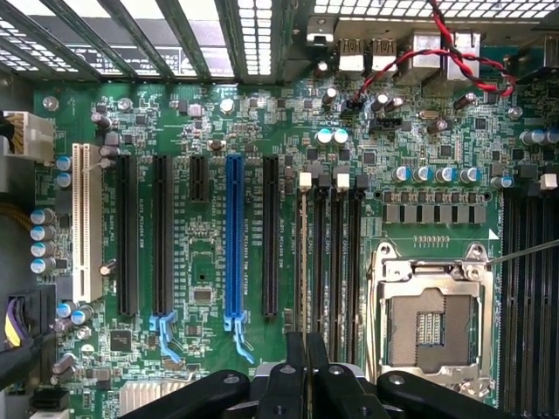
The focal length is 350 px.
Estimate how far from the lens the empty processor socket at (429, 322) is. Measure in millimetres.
Approx. 204 millimetres.
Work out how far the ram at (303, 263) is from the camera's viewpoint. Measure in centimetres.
Approx. 19.8 centimetres.
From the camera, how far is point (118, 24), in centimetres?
Approx. 13.7 centimetres.
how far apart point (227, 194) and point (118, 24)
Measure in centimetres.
Approx. 9.3 centimetres.
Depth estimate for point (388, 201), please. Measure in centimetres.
Approx. 20.3 centimetres.
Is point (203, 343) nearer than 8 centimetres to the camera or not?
No.
